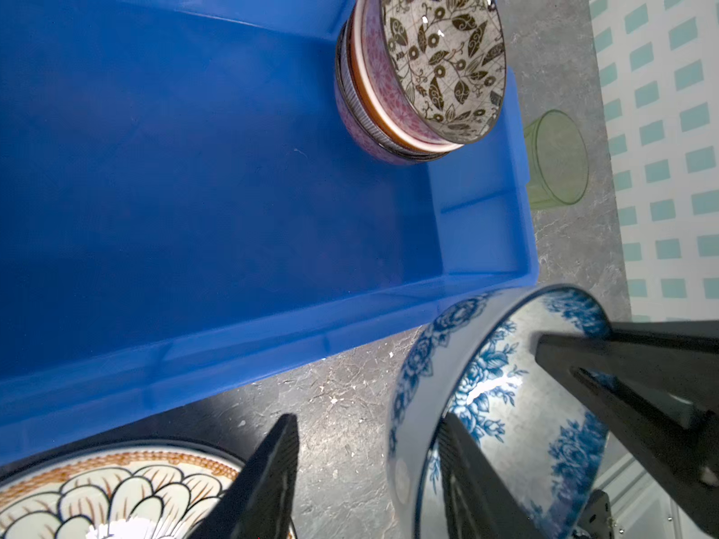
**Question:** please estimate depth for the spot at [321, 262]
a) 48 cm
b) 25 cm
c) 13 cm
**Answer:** b

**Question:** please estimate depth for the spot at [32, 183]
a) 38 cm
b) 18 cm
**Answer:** b

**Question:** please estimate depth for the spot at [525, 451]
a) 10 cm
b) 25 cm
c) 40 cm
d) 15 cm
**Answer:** d

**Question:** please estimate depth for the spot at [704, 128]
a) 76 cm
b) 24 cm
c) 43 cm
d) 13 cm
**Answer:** c

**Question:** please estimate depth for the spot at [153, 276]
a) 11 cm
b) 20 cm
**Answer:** b

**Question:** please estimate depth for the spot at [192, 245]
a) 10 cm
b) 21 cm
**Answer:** b

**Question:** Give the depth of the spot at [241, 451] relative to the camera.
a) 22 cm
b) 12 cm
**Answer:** a

